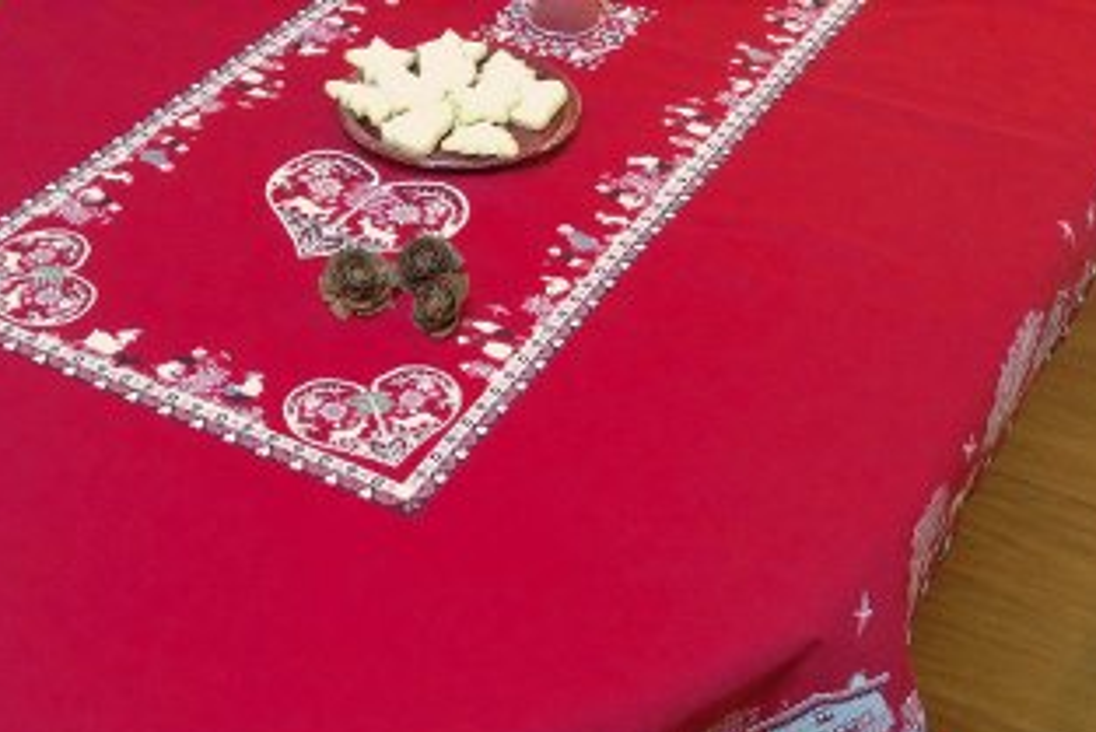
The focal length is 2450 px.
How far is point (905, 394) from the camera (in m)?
1.95
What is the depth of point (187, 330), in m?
1.99
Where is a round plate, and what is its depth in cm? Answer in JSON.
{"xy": [481, 162], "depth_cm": 214.8}
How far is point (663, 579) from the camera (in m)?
1.81
